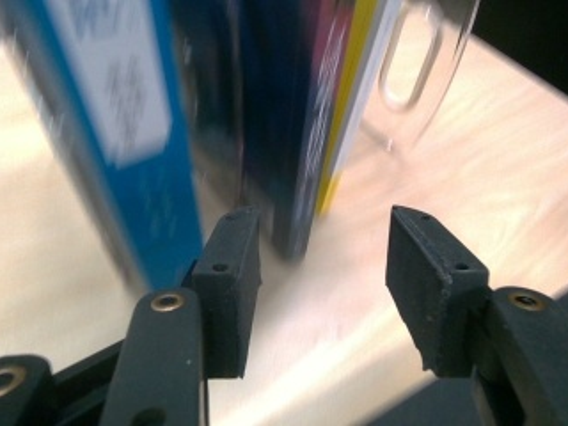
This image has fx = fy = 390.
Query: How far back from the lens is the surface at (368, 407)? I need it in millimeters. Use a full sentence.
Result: The camera is separated from the surface at (368, 407) by 201mm.
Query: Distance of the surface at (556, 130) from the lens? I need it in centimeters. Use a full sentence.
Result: From the viewpoint of this photo, the surface at (556, 130) is 41.0cm away.
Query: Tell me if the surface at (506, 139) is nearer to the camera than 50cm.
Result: yes
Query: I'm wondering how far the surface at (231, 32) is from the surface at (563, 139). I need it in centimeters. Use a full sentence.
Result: From the surface at (563, 139) to the surface at (231, 32) it is 39.9cm.
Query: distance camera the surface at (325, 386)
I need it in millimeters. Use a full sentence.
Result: Measured from the camera, the surface at (325, 386) is 205mm away.
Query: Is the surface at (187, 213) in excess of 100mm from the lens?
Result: yes
